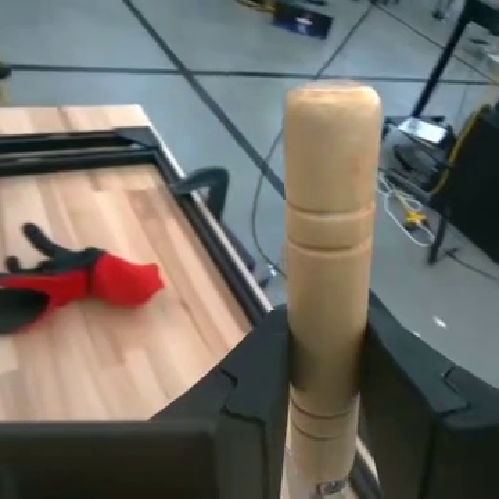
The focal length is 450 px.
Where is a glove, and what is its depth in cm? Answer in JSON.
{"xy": [79, 275], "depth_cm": 48.4}
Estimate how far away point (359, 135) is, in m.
0.073
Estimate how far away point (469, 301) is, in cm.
211.2
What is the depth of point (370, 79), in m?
3.846
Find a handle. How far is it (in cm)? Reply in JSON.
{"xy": [334, 112], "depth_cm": 7.0}
